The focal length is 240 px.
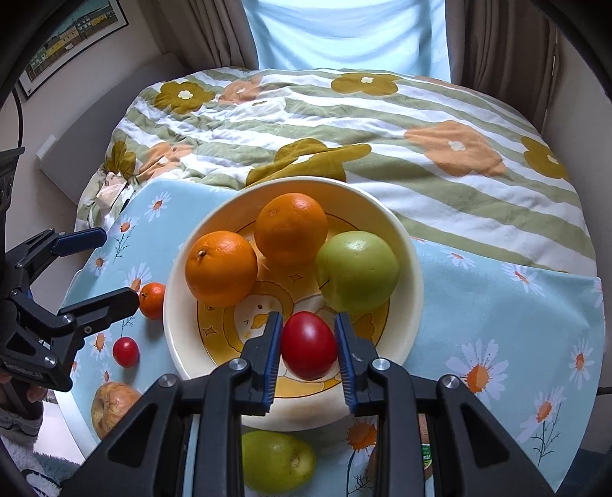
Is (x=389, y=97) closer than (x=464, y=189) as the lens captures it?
No

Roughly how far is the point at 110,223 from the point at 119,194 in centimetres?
14.5

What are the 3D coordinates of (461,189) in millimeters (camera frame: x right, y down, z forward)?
(338, -157, 416)

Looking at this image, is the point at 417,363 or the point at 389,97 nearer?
the point at 417,363

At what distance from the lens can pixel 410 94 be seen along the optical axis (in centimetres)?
60.8

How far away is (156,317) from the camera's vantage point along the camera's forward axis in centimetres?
19.3

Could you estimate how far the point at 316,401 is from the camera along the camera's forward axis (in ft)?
0.439

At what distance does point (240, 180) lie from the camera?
0.571 metres

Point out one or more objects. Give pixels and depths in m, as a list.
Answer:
- cream bowl [415, 268]: 0.144 m
- green apple [358, 272]: 0.133 m
- green fruit [277, 461]: 0.096 m
- red tomato [309, 346]: 0.096 m

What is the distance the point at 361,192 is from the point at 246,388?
0.535ft

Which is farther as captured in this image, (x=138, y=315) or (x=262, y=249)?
(x=138, y=315)

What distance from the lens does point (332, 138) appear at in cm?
57.0

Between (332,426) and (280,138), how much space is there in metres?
0.687

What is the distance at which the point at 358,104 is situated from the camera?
62.6 centimetres

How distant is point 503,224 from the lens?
0.358 meters

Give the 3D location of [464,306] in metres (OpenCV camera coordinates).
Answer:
(0.127, 0.037, 0.157)

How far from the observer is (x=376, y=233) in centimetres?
17.9

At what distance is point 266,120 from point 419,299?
0.777 m
